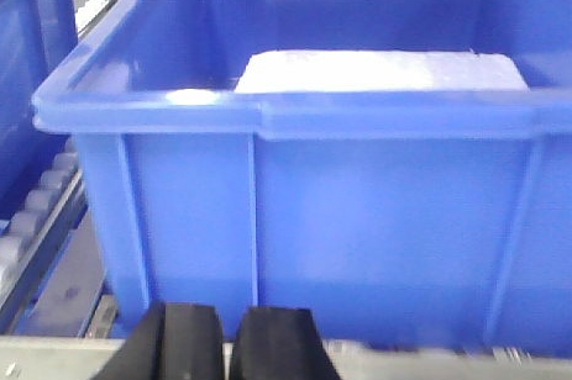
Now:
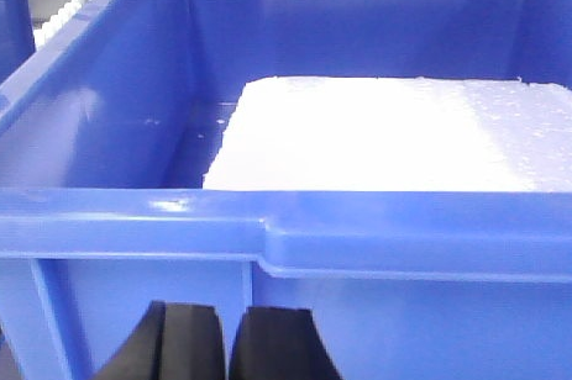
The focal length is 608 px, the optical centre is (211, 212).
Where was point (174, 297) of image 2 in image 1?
[202, 167]
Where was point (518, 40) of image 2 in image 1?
[479, 23]
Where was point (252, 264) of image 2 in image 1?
[254, 136]
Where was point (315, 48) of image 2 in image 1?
[310, 31]
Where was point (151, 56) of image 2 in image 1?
[175, 33]
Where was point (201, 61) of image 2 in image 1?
[214, 42]
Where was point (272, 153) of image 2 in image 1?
hidden
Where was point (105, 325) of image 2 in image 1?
[157, 189]
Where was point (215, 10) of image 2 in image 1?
out of view
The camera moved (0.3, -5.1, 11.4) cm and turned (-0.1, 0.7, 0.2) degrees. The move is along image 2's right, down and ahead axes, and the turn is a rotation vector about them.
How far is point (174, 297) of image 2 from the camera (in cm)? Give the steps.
Match in image 1: (202, 167)
Lens distortion: small
With the camera's turn undone = (202, 167) rotated by (0.1, -0.7, -0.2) degrees = (194, 166)
Parallax in y = 166 - 297 = -131 px
Pixels from centre = 166 - 212 = -46 px
Depth = (focal length * move down - pixels from centre * move ahead) / parallax = (608 * (-5.1) - (-46) * 11.4) / (-131) = (-3100.8 - (-524.4)) / (-131) = -2576.4 / (-131) = 19.7 cm
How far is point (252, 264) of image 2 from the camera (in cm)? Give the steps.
Match in image 1: (254, 136)
Lens distortion: small
With the camera's turn undone = (254, 136) rotated by (0.1, -0.7, -0.2) degrees = (246, 135)
Parallax in y = 135 - 264 = -129 px
Pixels from centre = 135 - 212 = -77 px
Depth = (focal length * move down - pixels from centre * move ahead) / parallax = (608 * (-5.1) - (-77) * 11.4) / (-129) = (-3100.8 - (-877.8)) / (-129) = -2223 / (-129) = 17.2 cm
